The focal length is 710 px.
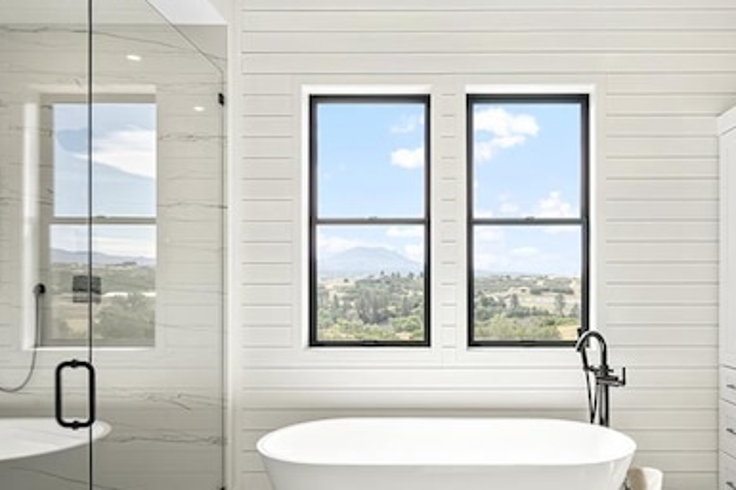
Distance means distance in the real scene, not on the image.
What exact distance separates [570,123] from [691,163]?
2.33 ft

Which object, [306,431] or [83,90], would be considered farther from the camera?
[306,431]

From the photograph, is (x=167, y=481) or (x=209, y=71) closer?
(x=167, y=481)

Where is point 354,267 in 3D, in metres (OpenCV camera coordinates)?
(-0.07, 0.13, 4.11)

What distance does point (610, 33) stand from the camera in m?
3.75

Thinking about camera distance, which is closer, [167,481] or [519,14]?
[167,481]

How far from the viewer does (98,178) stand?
8.63 feet

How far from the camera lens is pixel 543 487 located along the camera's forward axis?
2.62 meters

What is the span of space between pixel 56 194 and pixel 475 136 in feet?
7.71

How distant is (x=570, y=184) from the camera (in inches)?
156

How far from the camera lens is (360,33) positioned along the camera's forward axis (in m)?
3.93

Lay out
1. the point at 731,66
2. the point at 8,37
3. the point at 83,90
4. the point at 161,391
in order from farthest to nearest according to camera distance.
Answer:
1. the point at 731,66
2. the point at 161,391
3. the point at 83,90
4. the point at 8,37

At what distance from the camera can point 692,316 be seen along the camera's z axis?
3609 millimetres

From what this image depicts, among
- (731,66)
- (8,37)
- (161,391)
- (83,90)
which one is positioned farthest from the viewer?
(731,66)

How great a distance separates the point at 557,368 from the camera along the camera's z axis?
146 inches

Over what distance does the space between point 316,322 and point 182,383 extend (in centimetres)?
99

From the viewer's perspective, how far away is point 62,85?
2.40 meters

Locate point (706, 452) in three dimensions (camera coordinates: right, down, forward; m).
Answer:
(1.82, 1.12, 3.56)

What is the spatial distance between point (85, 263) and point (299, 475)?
109 cm

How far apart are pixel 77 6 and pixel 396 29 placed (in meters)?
1.82

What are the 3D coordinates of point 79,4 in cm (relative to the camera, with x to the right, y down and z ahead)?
(-94, -79, 253)

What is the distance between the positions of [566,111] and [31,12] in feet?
8.96

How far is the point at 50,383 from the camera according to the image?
2.30m
